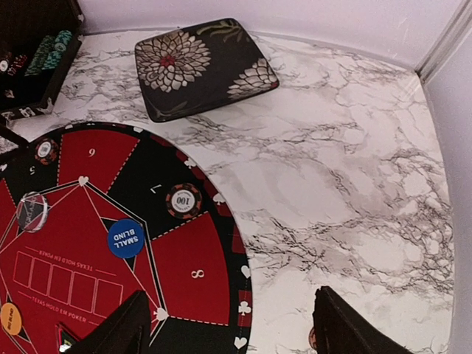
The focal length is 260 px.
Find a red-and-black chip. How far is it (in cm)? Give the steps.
Pixel: (184, 197)
Edge pixels: (166, 200), (201, 200)
Span in pixels = 201 - 166 = 35 px
Physical span ≈ 4.1 cm
Distance = focal length · physical span / span in pixels = 260 · 4.1 / 35 = 30.5 cm
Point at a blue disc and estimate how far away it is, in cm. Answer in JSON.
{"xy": [127, 232], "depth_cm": 28.4}
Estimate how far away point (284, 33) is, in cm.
44.1
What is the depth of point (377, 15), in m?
0.352
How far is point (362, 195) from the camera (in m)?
0.308
